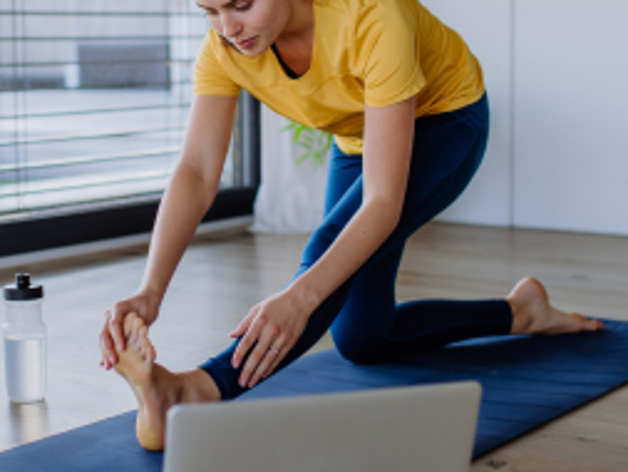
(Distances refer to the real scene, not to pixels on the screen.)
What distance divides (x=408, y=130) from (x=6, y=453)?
0.73m

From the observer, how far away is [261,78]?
1.97 meters

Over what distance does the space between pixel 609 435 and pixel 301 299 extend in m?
0.62

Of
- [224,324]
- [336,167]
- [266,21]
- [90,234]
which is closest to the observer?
[266,21]

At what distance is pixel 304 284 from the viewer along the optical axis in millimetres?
1689

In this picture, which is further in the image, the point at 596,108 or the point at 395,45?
the point at 596,108

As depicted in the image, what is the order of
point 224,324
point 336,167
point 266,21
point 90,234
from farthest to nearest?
point 90,234
point 224,324
point 336,167
point 266,21

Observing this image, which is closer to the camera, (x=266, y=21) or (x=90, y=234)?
(x=266, y=21)

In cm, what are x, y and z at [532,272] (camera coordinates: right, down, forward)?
(57, 9, 346)

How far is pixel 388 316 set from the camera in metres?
2.31

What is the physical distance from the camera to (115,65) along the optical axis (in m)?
3.95

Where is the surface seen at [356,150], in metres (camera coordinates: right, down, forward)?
(0.07, -0.15, 2.23)

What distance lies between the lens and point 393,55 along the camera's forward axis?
181 centimetres

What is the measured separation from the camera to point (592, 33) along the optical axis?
404 centimetres

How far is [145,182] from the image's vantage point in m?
4.10

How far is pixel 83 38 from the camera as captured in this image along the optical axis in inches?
150

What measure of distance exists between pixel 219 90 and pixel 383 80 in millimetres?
304

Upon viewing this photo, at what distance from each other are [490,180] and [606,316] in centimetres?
144

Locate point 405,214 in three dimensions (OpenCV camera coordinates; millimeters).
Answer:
(144, -34, 2069)

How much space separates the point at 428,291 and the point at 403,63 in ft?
4.62

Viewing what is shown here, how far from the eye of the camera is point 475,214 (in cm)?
433

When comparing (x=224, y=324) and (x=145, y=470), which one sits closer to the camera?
(x=145, y=470)

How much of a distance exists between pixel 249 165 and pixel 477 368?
7.11 ft
